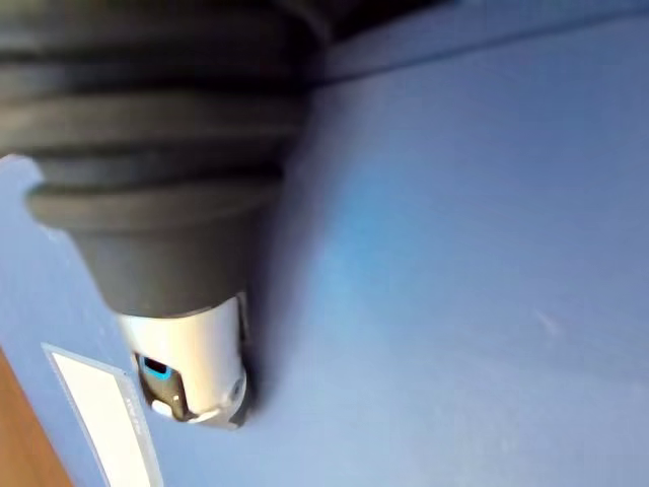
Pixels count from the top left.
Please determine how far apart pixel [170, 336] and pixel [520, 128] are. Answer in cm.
10.0 cm
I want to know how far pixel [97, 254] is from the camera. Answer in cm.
6.9 cm
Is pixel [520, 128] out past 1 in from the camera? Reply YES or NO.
YES
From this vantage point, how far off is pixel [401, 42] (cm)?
7.2 cm
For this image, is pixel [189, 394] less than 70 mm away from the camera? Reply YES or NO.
NO
